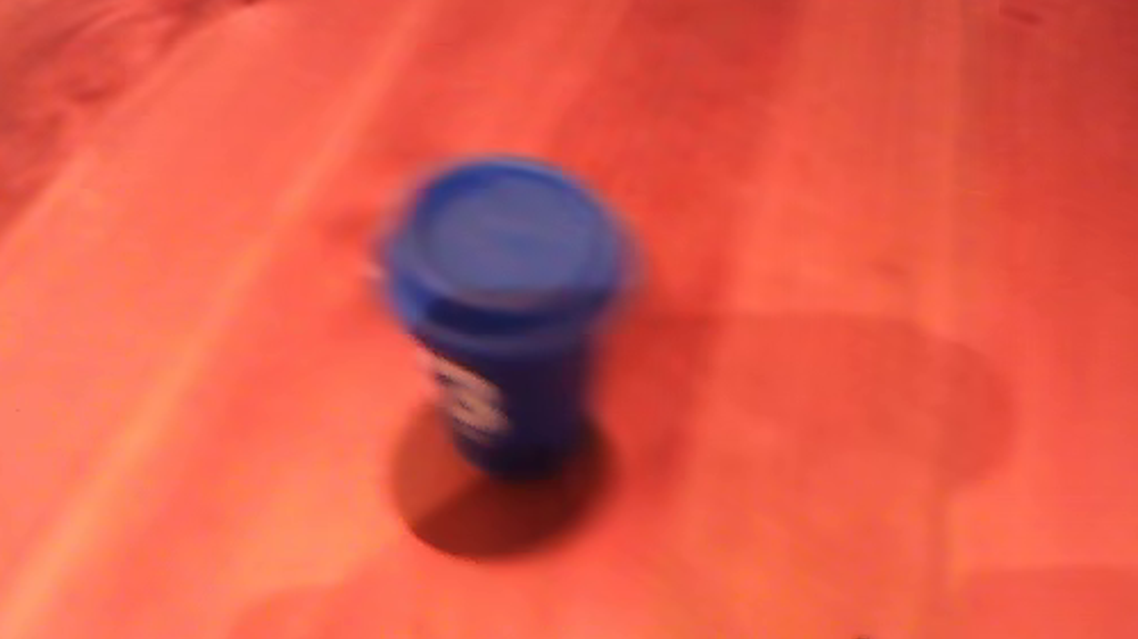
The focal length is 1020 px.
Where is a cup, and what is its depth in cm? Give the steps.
Pixel: (504, 260)
Edges: (386, 283), (595, 339)
Size in pixels = √((595 - 386)² + (339 - 283)²) = 216 px
True size ≈ 2.8 cm
Depth = focal length · true size / size in pixels = 1020 · 2.8 / 216 = 13.2 cm
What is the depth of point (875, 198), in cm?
20.7
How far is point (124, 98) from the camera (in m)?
0.23
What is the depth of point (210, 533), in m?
0.16
